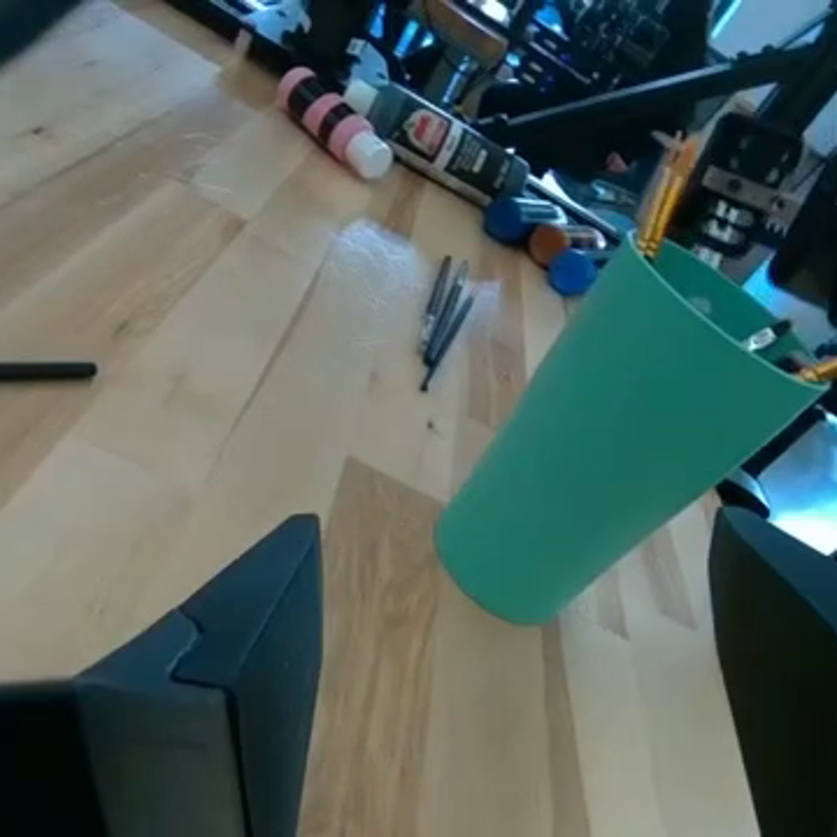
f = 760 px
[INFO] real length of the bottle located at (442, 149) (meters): 0.160
